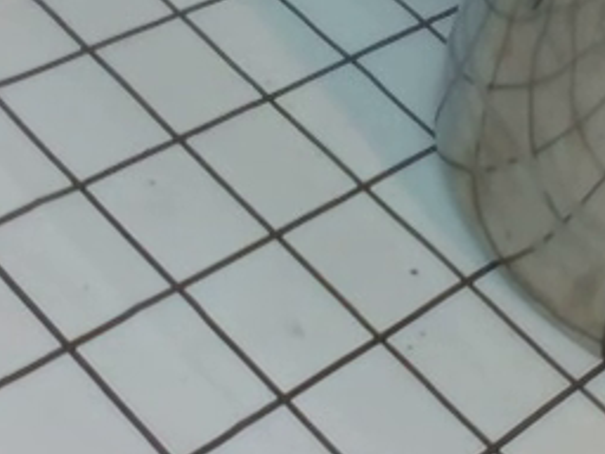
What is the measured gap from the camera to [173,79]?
1.591 feet

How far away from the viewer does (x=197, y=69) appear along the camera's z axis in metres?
0.490

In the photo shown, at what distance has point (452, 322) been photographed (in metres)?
0.441

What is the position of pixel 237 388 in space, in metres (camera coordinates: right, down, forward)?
(-0.019, 0.046, 0.407)

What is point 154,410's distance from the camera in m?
0.397

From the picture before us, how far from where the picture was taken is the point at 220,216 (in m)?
0.449

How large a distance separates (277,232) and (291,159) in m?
0.033

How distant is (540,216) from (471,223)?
0.043 meters

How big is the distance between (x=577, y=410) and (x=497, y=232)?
0.203ft

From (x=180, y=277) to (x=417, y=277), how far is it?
0.248ft

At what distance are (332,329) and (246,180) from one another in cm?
6.2

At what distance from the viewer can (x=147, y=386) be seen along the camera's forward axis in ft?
1.317

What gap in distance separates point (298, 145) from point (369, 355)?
0.086 meters

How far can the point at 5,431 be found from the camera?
0.382 metres

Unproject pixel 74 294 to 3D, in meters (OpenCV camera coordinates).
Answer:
(-0.066, 0.020, 0.416)

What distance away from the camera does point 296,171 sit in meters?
0.469

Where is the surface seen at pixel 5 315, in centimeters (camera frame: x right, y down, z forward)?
(-8.4, 2.5, 40.7)

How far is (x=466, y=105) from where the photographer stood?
452 mm
